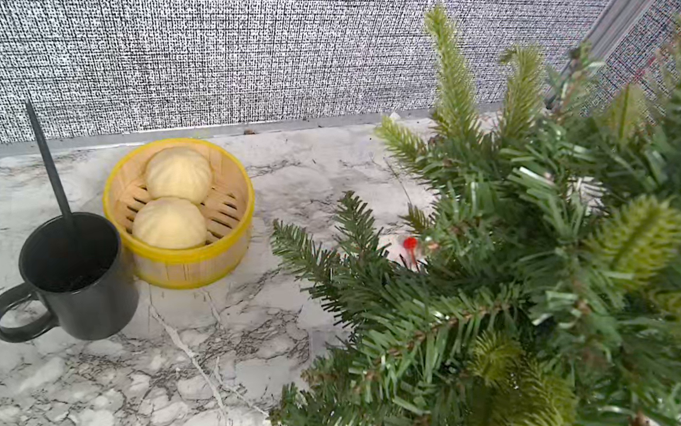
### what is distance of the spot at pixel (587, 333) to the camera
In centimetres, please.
around 14.1 centimeters

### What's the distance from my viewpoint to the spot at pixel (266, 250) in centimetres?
around 47.3 centimeters

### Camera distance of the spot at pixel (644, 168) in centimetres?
around 17.7 centimeters

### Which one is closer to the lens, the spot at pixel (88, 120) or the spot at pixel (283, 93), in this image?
the spot at pixel (88, 120)

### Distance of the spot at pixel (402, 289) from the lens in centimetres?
around 22.2 centimeters

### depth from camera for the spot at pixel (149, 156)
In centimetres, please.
around 44.6 centimeters

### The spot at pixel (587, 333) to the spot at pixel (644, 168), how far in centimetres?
around 7.5 centimeters

